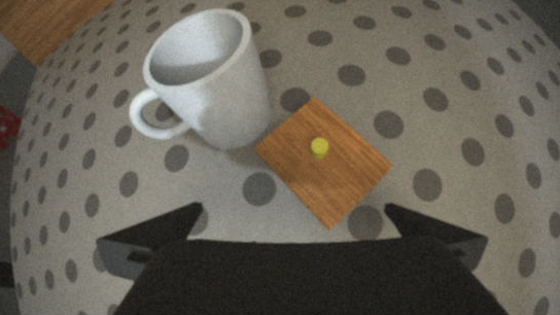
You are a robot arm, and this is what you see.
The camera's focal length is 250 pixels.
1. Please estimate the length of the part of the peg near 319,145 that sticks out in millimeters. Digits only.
10
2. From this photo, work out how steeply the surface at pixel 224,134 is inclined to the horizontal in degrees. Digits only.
88
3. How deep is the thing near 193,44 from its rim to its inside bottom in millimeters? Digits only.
83
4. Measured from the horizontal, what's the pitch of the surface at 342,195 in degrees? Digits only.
0
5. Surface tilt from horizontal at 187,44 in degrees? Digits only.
89
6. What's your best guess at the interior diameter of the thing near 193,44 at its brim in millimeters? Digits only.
66
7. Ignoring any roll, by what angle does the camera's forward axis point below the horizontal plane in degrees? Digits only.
67
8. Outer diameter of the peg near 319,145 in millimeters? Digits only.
12
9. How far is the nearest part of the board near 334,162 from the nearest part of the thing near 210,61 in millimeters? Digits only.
8
